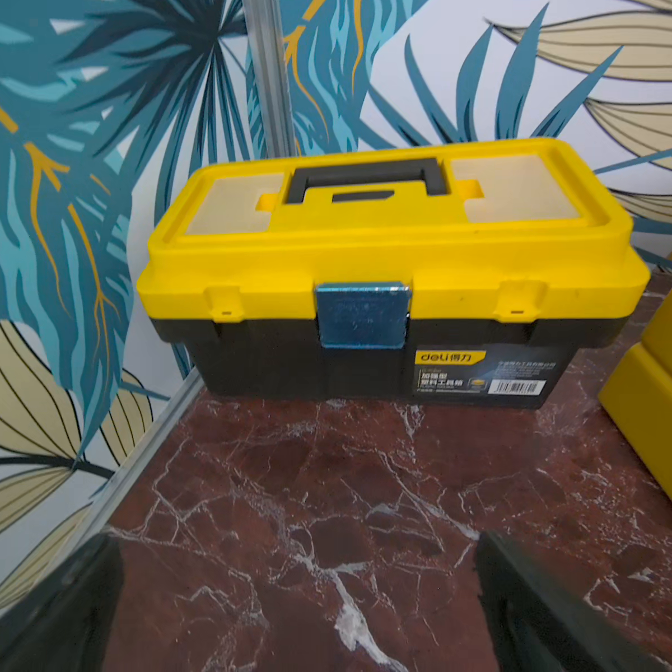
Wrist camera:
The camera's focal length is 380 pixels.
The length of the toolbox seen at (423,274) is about 346 mm.
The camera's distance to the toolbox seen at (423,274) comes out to 255 mm.
